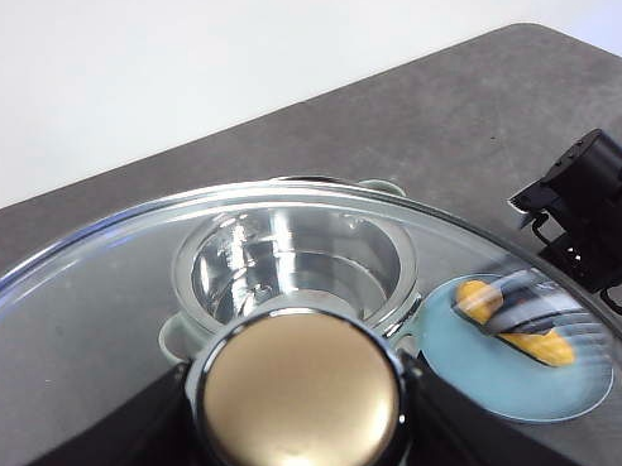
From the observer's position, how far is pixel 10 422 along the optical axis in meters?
0.167

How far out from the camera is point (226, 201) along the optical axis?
0.198 m

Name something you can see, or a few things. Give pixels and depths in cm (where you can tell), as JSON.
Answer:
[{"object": "knob", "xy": [298, 407], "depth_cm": 10.0}, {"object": "lid", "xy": [73, 371]}]

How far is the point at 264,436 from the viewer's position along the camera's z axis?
9.6 cm

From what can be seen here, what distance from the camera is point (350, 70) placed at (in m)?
1.063

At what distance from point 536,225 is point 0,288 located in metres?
0.543

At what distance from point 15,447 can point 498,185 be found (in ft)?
2.466

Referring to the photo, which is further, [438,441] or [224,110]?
[224,110]

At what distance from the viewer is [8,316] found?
0.561 ft

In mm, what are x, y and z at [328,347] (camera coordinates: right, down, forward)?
(3, 22, 108)

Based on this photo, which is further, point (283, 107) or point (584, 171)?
point (283, 107)

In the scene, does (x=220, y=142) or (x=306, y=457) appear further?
(x=220, y=142)

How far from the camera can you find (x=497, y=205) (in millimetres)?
788

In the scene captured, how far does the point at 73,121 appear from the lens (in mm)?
851

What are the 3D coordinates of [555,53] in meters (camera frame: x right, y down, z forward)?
(0.451, -0.331, 1.093)

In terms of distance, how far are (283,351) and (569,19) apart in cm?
141.3

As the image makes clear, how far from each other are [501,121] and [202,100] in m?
0.481

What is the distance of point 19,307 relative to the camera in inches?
6.80
